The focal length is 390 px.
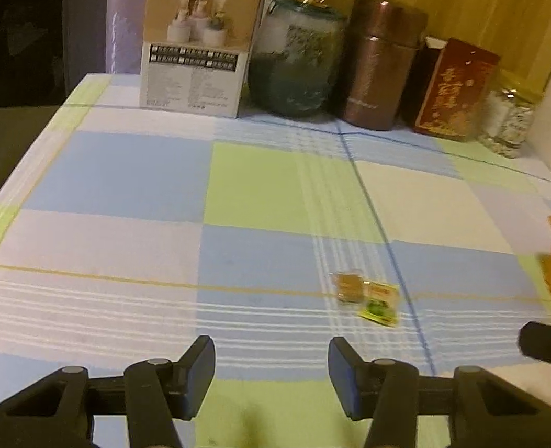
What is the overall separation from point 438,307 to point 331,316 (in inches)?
4.09

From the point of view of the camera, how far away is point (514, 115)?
559 millimetres

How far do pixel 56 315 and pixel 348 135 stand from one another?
428mm

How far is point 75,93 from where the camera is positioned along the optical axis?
491 mm

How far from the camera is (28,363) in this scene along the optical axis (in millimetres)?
204

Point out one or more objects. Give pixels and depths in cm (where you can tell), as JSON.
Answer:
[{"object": "clear jar", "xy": [506, 120]}, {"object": "red box", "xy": [457, 86], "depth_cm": 52.9}, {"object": "brown canister", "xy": [381, 60], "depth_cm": 49.5}, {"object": "green jar", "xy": [297, 60], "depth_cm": 47.8}, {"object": "white box", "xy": [200, 39], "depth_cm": 42.4}]

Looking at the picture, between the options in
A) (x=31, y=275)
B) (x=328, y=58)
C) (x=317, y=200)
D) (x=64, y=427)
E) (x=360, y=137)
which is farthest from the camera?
(x=360, y=137)

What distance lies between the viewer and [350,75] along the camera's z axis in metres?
0.524

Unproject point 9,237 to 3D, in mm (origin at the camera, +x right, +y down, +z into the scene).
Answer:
(-226, 8, 278)

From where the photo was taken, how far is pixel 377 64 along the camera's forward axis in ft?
1.641

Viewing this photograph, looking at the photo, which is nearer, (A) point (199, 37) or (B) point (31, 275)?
(B) point (31, 275)

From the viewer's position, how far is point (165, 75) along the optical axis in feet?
1.482

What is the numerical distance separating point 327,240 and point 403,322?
102mm

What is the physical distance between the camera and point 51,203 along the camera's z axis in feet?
1.044

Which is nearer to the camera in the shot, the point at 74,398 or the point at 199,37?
the point at 74,398

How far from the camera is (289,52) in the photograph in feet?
1.553

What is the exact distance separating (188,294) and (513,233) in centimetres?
39.4

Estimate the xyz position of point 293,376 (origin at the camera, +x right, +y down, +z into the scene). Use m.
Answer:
(0.012, 0.099, 0.243)
